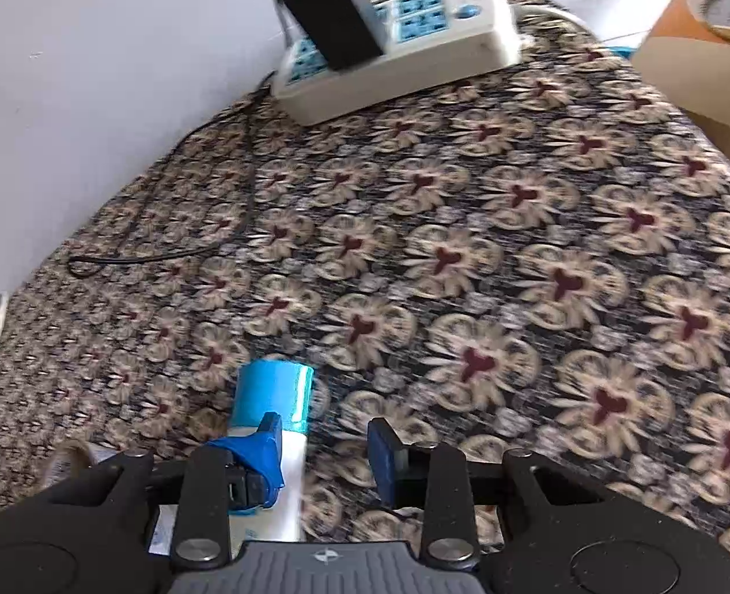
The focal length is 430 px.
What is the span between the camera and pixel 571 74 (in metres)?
0.198

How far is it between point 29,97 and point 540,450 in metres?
0.474

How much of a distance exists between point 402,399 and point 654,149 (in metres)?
0.158

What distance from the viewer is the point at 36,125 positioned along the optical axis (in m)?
0.305

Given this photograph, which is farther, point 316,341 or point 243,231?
point 243,231

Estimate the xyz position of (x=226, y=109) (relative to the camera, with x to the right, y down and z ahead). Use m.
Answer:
(-0.124, -0.174, 0.353)

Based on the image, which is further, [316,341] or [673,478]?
[316,341]

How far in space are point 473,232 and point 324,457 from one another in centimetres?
11.0

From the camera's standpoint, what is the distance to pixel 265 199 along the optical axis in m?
0.261

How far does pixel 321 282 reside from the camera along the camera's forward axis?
20.1 cm

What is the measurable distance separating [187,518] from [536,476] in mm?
67

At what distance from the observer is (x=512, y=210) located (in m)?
0.173

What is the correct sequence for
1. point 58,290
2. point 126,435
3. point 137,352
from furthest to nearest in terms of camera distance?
point 58,290, point 137,352, point 126,435

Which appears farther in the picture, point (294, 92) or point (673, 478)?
point (294, 92)

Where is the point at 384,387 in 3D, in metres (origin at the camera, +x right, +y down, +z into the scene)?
(0.007, 0.034, 0.159)

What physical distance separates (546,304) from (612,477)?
0.215 ft

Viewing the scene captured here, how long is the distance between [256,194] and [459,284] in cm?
16.1

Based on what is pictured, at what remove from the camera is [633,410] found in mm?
113

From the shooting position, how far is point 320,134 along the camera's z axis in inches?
10.60

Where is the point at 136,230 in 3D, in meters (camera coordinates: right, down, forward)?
(-0.201, -0.062, 0.339)

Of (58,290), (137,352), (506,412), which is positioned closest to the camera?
(506,412)

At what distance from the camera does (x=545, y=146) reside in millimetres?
181

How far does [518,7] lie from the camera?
238 mm
